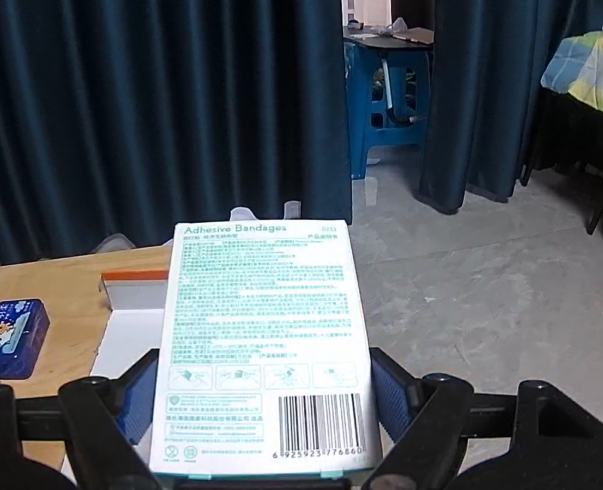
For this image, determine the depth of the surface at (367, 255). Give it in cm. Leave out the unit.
113.6
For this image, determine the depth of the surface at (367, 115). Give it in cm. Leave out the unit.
137.2
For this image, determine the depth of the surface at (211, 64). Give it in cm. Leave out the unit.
93.3
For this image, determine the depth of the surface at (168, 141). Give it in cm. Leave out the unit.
100.8
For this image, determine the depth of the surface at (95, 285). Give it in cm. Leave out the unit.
45.8
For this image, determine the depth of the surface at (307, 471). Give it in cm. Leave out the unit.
10.1
